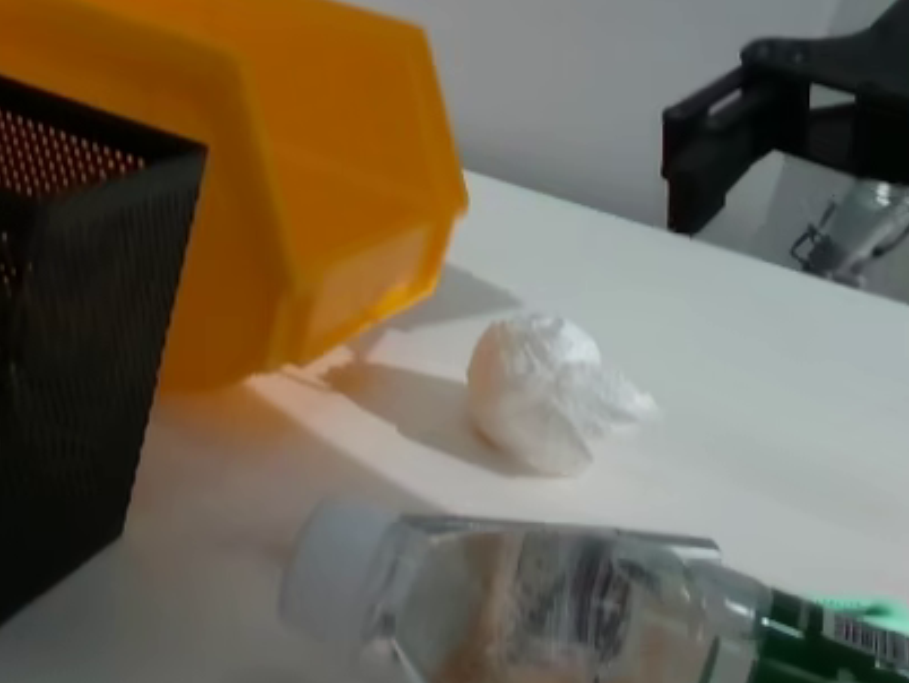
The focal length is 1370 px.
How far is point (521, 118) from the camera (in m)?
0.82
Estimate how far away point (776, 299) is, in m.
0.69
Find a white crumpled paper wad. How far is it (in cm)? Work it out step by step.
Location: (550, 390)
Opposite edges: (481, 332), (596, 447)
Apparent size = √((596 − 481)² + (447 − 332)²) = 163 px
Actual size ≈ 5.3 cm
Depth = focal length × actual size / apparent size = 1370 × 5.3 / 163 = 44.5 cm
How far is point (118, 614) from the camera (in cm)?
32.5
